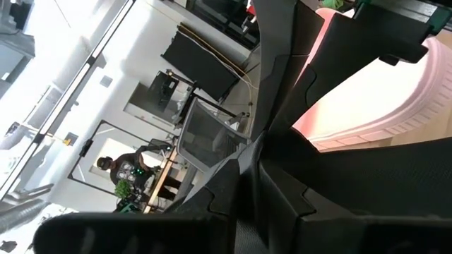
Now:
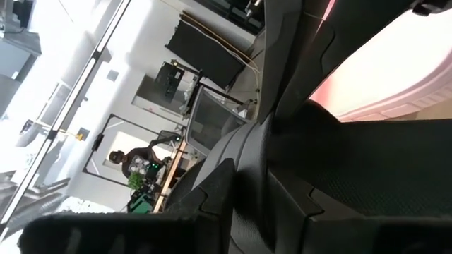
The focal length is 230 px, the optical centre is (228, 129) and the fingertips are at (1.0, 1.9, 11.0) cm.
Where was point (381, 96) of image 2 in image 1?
[360, 121]
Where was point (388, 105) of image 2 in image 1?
[366, 130]
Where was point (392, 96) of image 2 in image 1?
[369, 122]
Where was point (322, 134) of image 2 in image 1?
[304, 156]
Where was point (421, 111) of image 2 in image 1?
[394, 137]
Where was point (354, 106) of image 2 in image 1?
[339, 128]
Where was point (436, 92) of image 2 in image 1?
[405, 122]
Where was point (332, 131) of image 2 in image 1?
[313, 154]
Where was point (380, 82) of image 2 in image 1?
[360, 109]
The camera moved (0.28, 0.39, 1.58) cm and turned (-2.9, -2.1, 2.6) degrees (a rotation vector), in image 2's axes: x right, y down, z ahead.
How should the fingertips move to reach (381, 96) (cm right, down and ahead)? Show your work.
Same point in image 1: (360, 121)
Lens distortion: small
Without the rotation = (360, 121) rotated by (2.9, 2.1, -2.6) degrees = (371, 103)
Disparity in x = 371 - 381 = -10 px
Pixels from centre = 371 - 228 = 143 px
Depth = (focal length * move right - pixels from centre * move ahead) / disparity = (230 * 0.28 - 143 * 1.58) / (-10) = (64.4 - 225.94) / (-10) = -161.54 / (-10) = 16.2 cm
Right of the camera = (x - centre x) * depth / focal length = (381 - 228) * 16.2 / 230 = 10.8 cm
Down from the camera = (y - centre y) * depth / focal length = (96 - 129) * 16.2 / 230 = -2.3 cm
From the fingertips = (right, down, depth) - fingertips = (10.8, -2.3, 16.2) - (1.0, 1.9, 11.0) = (9.8, -4.2, 5.2) cm
Between the fingers? no
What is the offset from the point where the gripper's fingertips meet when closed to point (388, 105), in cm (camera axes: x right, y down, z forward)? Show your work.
Same point in image 1: (366, 130)
Lens distortion: small
Without the rotation = (366, 130) rotated by (2.9, 2.1, -2.6) degrees = (378, 112)
Disparity in x = 378 - 388 = -10 px
Pixels from centre = 378 - 228 = 150 px
Depth = (focal length * move right - pixels from centre * move ahead) / disparity = (230 * 0.28 - 150 * 1.58) / (-10) = (64.4 - 237) / (-10) = -172.6 / (-10) = 17.3 cm
Right of the camera ~ 12.2 cm
Down from the camera ~ -1.8 cm
From the fingertips = (right, down, depth) - fingertips = (12.2, -1.8, 17.3) - (1.0, 1.9, 11.0) = (11.2, -3.7, 6.3) cm
Between the fingers? no
